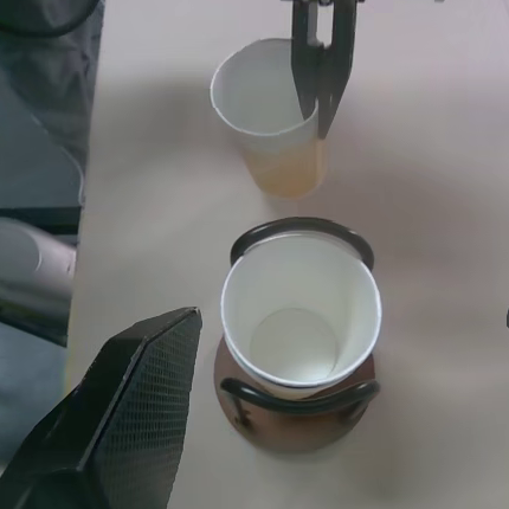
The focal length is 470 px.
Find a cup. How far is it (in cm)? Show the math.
Location: (252, 91)
Opposite edges: (241, 50), (301, 196)
Apparent span = sqrt((301 - 241)^2 + (196 - 50)^2) = 158 px
True span: about 11.0 cm
Depth = focal length * true span / apparent span = 470 * 11.0 / 158 = 32.7 cm
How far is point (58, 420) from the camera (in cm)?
6.1
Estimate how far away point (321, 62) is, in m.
0.262
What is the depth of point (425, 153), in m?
0.389
